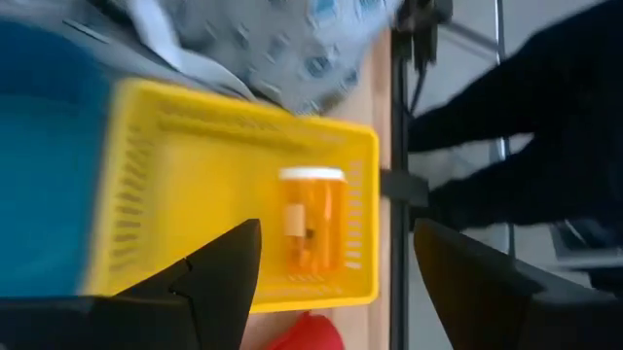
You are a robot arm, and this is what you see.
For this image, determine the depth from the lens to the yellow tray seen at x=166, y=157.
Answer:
around 20.5 centimeters
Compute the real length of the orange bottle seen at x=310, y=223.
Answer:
around 7.5 centimeters
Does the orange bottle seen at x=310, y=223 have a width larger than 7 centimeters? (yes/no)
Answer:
no
